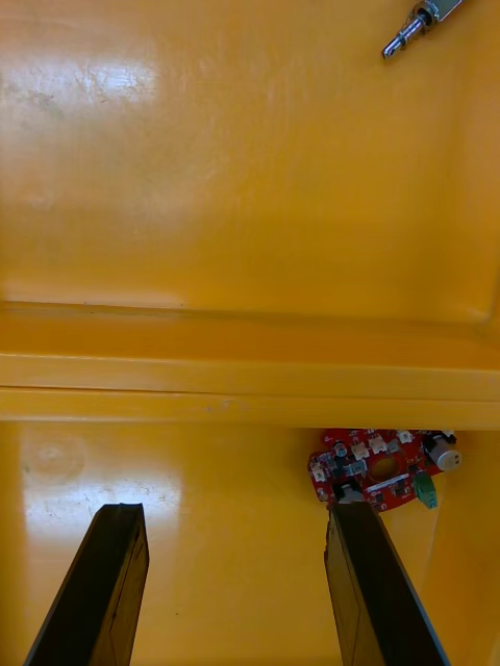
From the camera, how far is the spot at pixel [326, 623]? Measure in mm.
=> 295
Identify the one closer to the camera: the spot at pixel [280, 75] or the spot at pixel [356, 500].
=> spot at pixel [280, 75]
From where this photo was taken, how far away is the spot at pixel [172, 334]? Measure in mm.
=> 197
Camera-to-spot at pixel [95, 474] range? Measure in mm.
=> 251
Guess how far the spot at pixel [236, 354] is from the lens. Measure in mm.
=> 178
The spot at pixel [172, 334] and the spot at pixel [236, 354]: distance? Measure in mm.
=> 37
